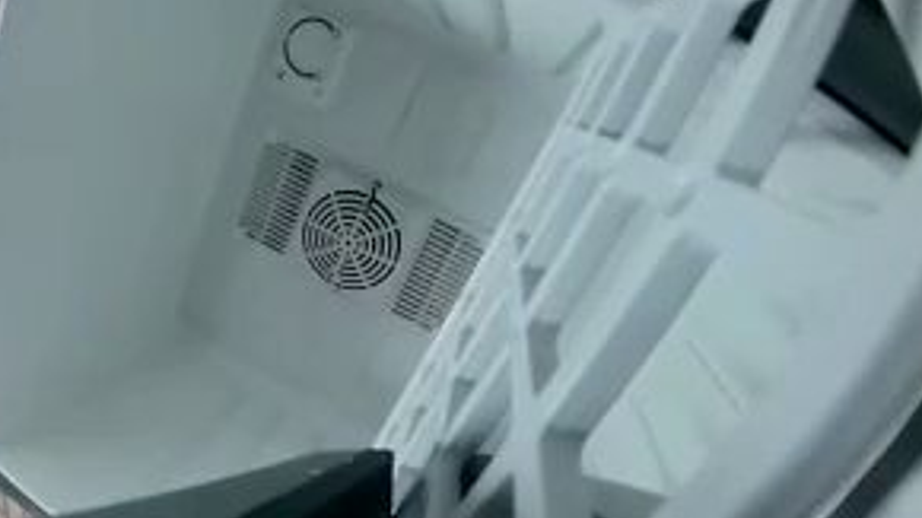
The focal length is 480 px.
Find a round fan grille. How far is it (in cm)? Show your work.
Location: (348, 230)
Opposite edges: (303, 236), (399, 236)
Size in the image = 399 - 303 = 96 px
True size ≈ 7.9 cm
Depth = focal length × true size / size in the image = 480 × 7.9 / 96 = 39.5 cm
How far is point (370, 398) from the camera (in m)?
0.41
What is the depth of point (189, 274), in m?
0.41
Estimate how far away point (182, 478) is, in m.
0.30
